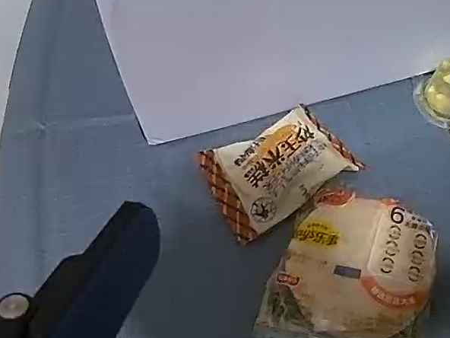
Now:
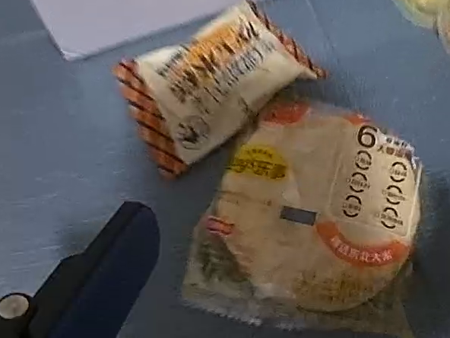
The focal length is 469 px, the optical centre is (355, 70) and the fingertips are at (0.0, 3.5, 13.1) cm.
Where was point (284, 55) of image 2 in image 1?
[333, 152]
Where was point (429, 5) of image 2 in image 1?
[445, 110]
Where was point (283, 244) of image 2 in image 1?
[336, 292]
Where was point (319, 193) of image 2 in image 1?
[362, 256]
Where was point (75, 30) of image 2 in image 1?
[162, 123]
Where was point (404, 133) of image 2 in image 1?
[424, 212]
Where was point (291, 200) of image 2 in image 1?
[342, 260]
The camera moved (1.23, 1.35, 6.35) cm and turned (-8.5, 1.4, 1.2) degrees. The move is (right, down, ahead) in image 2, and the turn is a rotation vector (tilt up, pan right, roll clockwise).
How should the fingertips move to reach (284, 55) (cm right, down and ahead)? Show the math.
In image 1: (333, 152)
Lens distortion: small
Corrected for the turn = (333, 152) rotated by (8.5, -1.4, -1.2) degrees = (323, 82)
Disparity in x = 323 - 284 = 39 px
Pixels from centre = 323 - 355 = -32 px
Depth = (focal length * move right - pixels from centre * move ahead) / disparity = (469 * 1.23 - (-32) * 6.35) / 39 = (576.87 - (-203.2)) / 39 = 780.07 / 39 = 20.0 cm
Right of the camera = (x - centre x) * depth / focal length = (284 - 355) * 20.0 / 469 = -3.0 cm
Down from the camera = (y - centre y) * depth / focal length = (55 - 70) * 20.0 / 469 = -0.6 cm
From the fingertips = (right, down, depth) - fingertips = (-3.0, -0.6, 20.0) - (0.0, 3.5, 13.1) = (-3.0, -4.1, 6.9) cm
Would closing now pinch that exact spot? no
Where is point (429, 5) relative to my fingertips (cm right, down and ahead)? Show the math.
In image 1: (445, 110)
Lens distortion: small
Corrected for the turn = (445, 110) rotated by (8.5, -1.4, -1.2) degrees = (433, 39)
Disparity in y = 39 - 5 = 34 px
Pixels from centre = 39 - 70 = -31 px
Depth = (focal length * move down - pixels from centre * move ahead) / disparity = (469 * 1.35 - (-31) * 6.35) / 34 = (633.15 - (-196.85)) / 34 = 830 / 34 = 24.4 cm
Right of the camera = (x - centre x) * depth / focal length = (429 - 355) * 24.4 / 469 = 3.8 cm
Down from the camera = (y - centre y) * depth / focal length = (5 - 70) * 24.4 / 469 = -3.4 cm
From the fingertips = (right, down, depth) - fingertips = (3.8, -3.4, 24.4) - (0.0, 3.5, 13.1) = (3.8, -6.9, 11.3) cm
Would closing now pinch that exact spot? no
